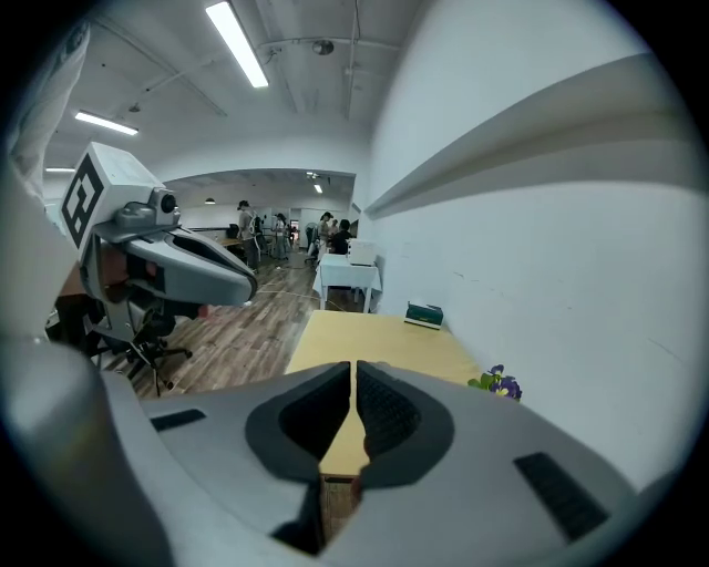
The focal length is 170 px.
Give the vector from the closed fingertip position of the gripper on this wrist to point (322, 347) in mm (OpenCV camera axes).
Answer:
(-93, 161, 408)

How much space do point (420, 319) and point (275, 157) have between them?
3.04 meters

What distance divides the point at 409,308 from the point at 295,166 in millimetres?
2751

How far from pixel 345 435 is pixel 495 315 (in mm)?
537

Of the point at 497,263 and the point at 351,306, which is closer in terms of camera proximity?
the point at 497,263

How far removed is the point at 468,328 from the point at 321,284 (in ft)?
4.45

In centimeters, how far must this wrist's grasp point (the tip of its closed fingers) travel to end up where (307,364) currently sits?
39.3

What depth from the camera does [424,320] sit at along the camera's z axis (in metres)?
0.66

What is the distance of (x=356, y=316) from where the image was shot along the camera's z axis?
0.72 m

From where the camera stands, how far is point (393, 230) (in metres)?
1.50

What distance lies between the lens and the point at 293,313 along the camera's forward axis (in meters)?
2.02

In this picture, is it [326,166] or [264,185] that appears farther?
[264,185]

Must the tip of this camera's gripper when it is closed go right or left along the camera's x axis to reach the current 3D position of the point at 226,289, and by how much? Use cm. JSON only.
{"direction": "left", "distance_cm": 9.0}

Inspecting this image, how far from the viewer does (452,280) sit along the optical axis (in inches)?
26.83

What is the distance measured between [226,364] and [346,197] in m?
4.29

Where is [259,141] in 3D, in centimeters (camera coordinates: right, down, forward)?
(-155.4, -231.2, 206.3)

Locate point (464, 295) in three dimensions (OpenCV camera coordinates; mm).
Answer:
(440, 56, 594)

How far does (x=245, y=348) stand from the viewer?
1.32 m

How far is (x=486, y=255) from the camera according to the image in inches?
19.39

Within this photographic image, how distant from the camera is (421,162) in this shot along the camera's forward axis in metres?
0.67

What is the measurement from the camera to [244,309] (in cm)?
194.4

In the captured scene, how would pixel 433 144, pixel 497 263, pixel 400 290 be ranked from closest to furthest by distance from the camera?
pixel 497 263 < pixel 433 144 < pixel 400 290

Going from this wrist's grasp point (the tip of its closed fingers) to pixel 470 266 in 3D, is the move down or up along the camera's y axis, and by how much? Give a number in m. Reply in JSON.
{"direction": "up", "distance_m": 0.110}

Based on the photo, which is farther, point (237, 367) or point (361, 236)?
point (361, 236)

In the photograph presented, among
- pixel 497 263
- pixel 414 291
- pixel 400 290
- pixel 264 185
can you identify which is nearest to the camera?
pixel 497 263

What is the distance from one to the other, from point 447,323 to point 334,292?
2325mm

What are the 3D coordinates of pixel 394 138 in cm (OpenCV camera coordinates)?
(32.9, -114.5, 108.9)
